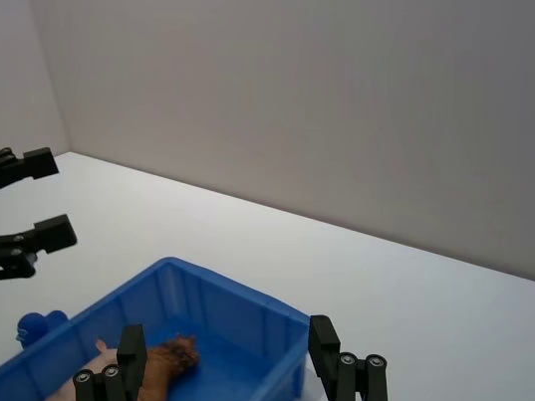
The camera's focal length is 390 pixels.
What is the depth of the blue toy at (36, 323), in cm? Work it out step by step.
True span ≈ 4.7 cm
Edges: (16, 337), (57, 310)
Span in the image = √((57 - 16)² + (337 - 310)²) = 49 px
Distance = focal length · true span / span in the image = 390 · 4.7 / 49 = 37.4 cm
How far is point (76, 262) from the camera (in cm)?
54.2
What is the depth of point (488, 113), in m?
0.391
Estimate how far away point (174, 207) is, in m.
0.646
